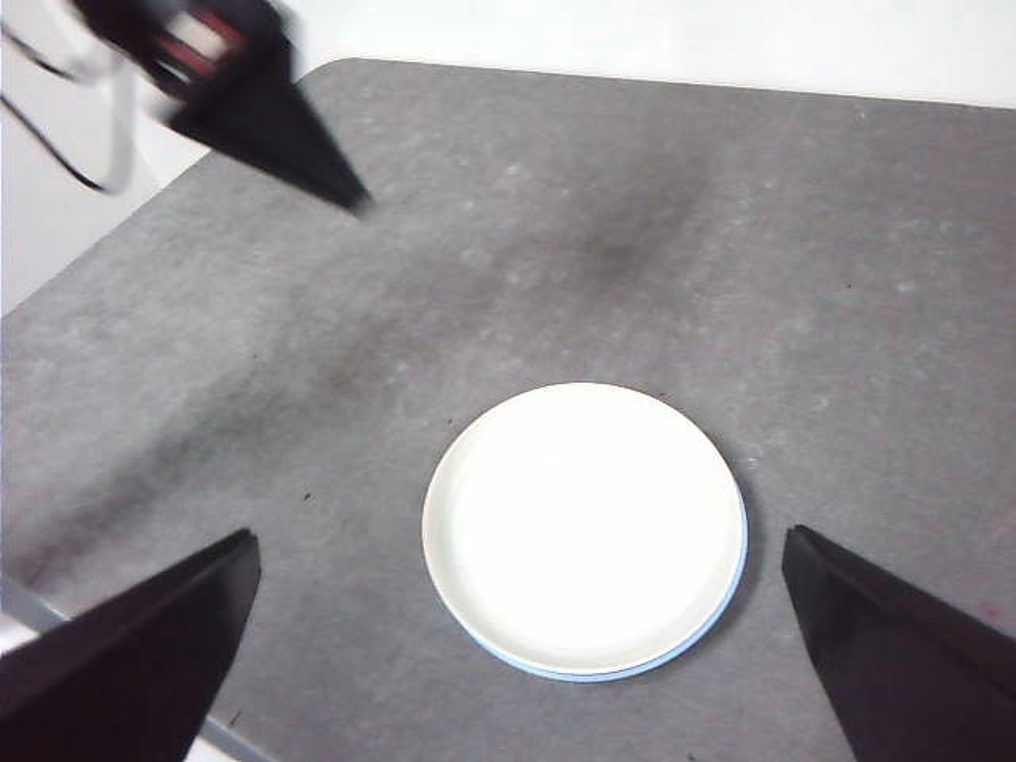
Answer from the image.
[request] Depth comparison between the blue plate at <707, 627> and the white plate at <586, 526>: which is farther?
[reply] white plate
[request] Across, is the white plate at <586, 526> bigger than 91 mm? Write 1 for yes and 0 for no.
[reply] 1
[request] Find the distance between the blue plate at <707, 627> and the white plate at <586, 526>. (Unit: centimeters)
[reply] 10.4
